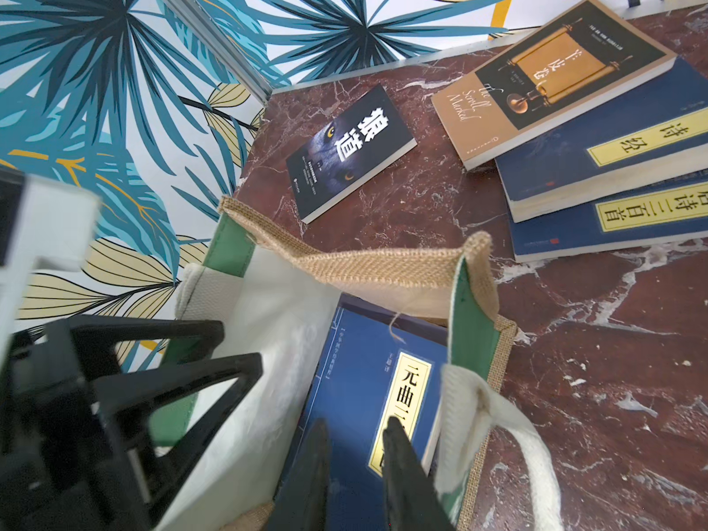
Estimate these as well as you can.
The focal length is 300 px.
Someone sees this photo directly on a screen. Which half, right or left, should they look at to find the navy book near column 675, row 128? Right.
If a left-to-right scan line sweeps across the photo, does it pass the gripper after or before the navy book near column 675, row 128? Before.
